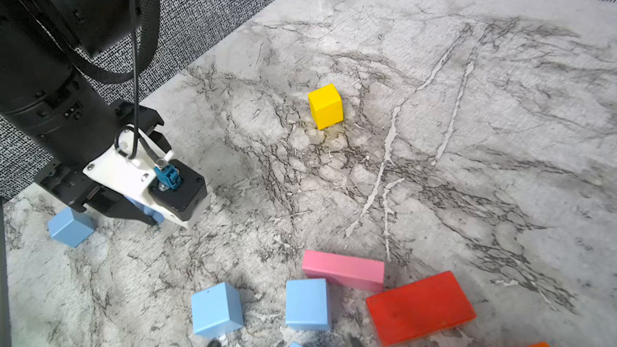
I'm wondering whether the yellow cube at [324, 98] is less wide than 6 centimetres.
yes
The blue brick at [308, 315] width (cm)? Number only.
3.1
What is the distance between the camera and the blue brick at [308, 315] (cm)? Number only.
19.4
